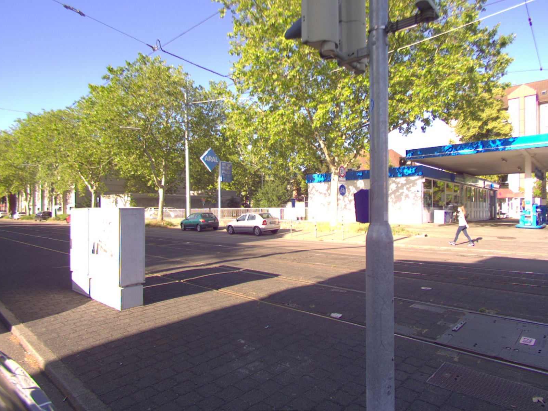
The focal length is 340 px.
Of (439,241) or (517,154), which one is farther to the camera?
(517,154)

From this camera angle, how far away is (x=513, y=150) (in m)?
19.5

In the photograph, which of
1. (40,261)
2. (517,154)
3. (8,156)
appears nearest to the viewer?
(40,261)

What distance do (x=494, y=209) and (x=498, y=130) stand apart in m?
16.1

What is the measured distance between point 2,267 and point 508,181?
2483 inches

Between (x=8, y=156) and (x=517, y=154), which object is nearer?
(x=517, y=154)

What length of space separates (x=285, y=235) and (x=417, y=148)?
10.3m

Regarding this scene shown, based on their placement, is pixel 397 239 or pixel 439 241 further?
pixel 397 239

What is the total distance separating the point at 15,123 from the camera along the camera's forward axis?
62501 mm

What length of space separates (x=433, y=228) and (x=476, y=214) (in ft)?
52.9

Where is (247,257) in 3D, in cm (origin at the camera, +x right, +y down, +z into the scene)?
(-76, 145, 991)

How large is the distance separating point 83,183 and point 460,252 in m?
43.8

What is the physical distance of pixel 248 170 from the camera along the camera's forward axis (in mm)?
59991

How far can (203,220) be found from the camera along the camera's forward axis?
1022 inches

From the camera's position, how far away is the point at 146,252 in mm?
5131

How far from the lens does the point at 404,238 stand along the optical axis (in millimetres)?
16954

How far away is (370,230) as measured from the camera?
1936cm

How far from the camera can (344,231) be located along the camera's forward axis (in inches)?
802

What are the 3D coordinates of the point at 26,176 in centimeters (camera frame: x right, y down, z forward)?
(-4359, -496, 6233)

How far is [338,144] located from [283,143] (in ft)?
11.7

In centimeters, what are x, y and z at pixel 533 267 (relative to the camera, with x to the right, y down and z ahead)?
(614, 142, 783)

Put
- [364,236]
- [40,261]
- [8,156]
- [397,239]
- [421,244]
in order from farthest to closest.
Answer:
1. [8,156]
2. [364,236]
3. [397,239]
4. [421,244]
5. [40,261]

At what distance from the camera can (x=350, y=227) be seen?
20.2 metres
